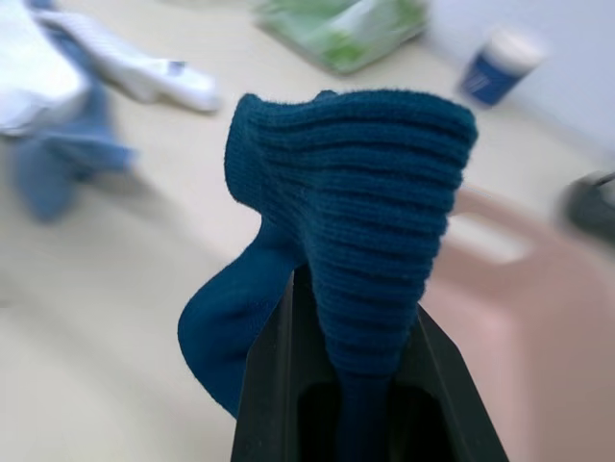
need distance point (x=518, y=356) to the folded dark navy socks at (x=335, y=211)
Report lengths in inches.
About 11.9 in.
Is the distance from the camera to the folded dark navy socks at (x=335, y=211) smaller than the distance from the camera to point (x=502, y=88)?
yep
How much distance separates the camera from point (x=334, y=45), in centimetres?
43.2 cm from the camera.
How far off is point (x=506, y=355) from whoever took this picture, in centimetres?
Around 30.0 cm.
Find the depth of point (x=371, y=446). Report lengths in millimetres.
Around 62 mm.
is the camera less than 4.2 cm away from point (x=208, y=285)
nope
